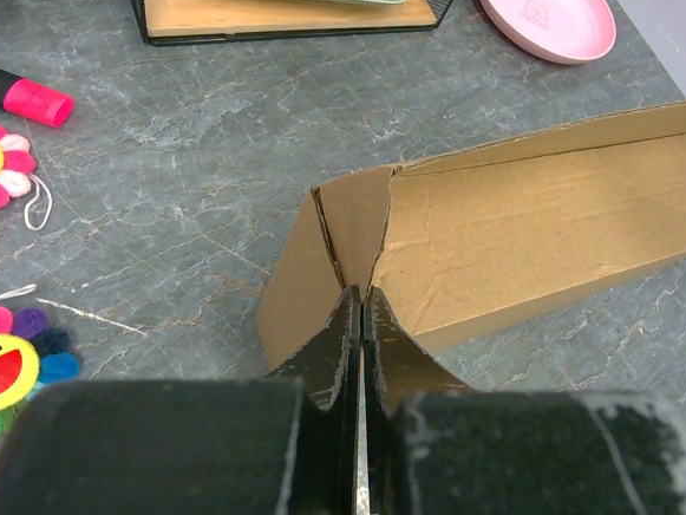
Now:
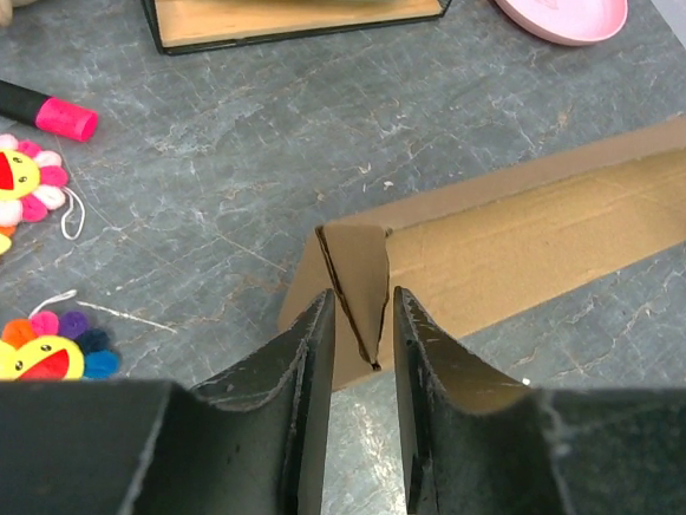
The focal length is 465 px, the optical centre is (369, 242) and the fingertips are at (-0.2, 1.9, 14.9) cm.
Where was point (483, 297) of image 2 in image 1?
[490, 280]
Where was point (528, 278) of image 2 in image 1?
[538, 266]
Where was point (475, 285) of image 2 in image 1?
[482, 267]
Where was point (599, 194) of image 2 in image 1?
[612, 190]
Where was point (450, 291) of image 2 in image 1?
[455, 270]
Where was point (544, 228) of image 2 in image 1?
[556, 218]
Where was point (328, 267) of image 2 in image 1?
[323, 231]
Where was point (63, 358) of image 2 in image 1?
[15, 360]
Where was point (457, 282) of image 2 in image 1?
[463, 262]
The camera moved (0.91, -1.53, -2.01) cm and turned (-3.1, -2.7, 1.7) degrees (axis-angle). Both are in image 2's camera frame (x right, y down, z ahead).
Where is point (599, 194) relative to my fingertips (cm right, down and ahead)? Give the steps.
Match in image 1: (612, 190)
Lens distortion: small
Without the rotation = (612, 190) rotated by (3.1, 2.7, -1.7) degrees = (641, 155)
Disparity in x = 641 − 599 = 42 px
Pixels from centre = 641 − 369 = 272 px
Depth = (focal length × move right − pixels from centre × move ahead) ÷ disparity = (465 × 0.91 − 272 × (-2.01)) ÷ 42 = (423.15 − (-546.72)) ÷ 42 = 969.87 ÷ 42 = 23.1 cm
Right of the camera ≈ 11.6 cm
Down from the camera ≈ -2.4 cm
From the fingertips = (right, down, depth) − fingertips = (11.6, -2.4, 23.1) − (-0.2, 1.9, 14.9) = (11.8, -4.3, 8.2) cm
Between the fingers? no
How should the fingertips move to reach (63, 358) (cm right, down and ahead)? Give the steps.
Match in image 1: (15, 360)
Lens distortion: small
Without the rotation = (15, 360) rotated by (3.1, 2.7, -1.7) degrees = (56, 340)
Disparity in y = 340 − 358 = -18 px
Pixels from centre = 340 − 242 = 98 px
Depth = (focal length × move down − pixels from centre × move ahead) ÷ disparity = (465 × (-1.53) − 98 × (-2.01)) ÷ (-18) = (-711.45 − (-196.98)) ÷ (-18) = -514.47 ÷ (-18) = 28.6 cm
Right of the camera ≈ -19.1 cm
Down from the camera ≈ 7.2 cm
From the fingertips = (right, down, depth) − fingertips = (-19.1, 7.2, 28.6) − (-0.2, 1.9, 14.9) = (-18.9, 5.3, 13.7) cm
Between the fingers? no
